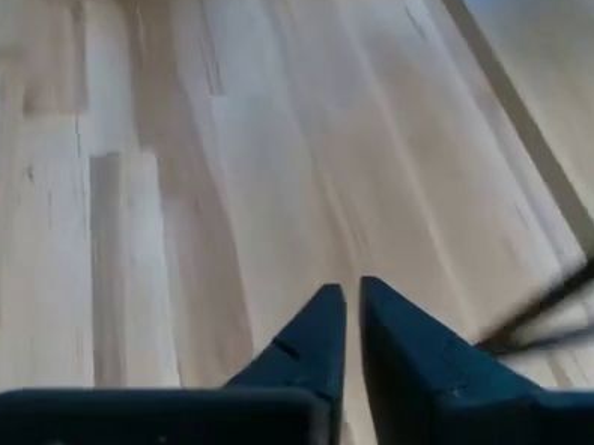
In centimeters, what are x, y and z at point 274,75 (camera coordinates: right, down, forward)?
(-1.8, -12.1, 39.9)

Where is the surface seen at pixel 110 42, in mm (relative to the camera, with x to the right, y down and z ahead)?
(-151, -146, 394)

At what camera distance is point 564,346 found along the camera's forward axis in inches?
12.28

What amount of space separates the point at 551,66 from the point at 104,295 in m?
0.27

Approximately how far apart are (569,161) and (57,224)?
0.940 ft

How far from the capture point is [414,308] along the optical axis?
0.09 m

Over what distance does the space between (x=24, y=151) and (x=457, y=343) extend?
1.120 ft

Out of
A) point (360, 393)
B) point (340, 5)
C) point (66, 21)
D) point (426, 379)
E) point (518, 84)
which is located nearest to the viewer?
point (426, 379)

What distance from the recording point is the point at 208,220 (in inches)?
12.81

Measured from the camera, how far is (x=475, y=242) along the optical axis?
34.3 centimetres

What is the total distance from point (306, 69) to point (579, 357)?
0.29 meters

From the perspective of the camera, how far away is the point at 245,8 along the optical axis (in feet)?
1.43

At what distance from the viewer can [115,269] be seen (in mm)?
300

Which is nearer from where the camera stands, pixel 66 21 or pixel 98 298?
pixel 98 298

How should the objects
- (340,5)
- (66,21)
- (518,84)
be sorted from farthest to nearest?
(340,5), (66,21), (518,84)

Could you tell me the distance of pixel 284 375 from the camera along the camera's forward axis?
63 mm

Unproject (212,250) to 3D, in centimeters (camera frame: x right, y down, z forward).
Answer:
(-5.4, 1.8, 31.5)

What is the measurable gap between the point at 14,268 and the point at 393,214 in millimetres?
245

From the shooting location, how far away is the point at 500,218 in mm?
356

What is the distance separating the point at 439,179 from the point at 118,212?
23.1 cm

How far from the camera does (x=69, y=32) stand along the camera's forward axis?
39.4cm

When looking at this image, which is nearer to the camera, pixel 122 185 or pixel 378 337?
pixel 378 337
